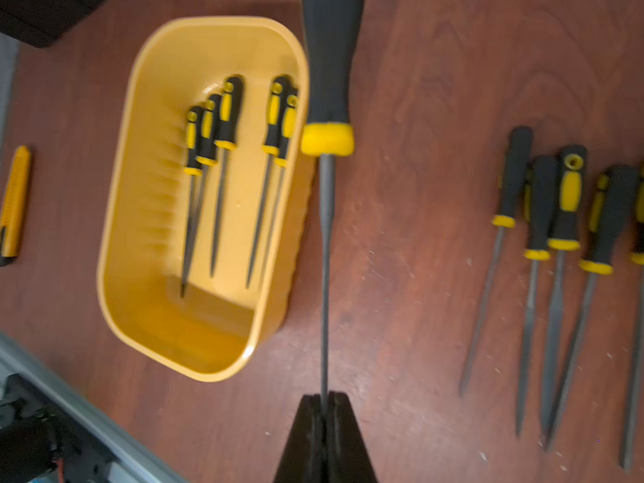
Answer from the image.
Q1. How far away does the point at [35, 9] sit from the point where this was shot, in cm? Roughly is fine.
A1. 36 centimetres

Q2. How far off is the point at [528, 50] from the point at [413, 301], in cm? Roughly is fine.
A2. 18 centimetres

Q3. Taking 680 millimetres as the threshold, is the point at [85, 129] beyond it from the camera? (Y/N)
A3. N

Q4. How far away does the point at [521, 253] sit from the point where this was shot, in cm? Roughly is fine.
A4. 21 centimetres

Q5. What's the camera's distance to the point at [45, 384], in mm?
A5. 397 millimetres

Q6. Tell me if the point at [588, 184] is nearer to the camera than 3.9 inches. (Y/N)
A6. N

